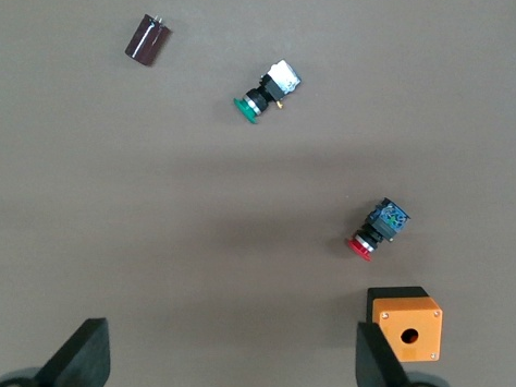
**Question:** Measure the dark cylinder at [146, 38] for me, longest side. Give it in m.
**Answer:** 0.053 m

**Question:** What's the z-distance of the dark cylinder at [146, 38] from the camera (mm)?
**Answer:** 476 mm

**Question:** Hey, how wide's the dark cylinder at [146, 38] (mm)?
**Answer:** 34 mm

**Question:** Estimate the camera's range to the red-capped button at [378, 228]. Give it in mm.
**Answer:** 523 mm

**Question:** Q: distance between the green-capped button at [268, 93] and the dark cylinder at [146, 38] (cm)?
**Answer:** 15.1 cm

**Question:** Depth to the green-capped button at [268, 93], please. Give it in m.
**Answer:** 0.490 m

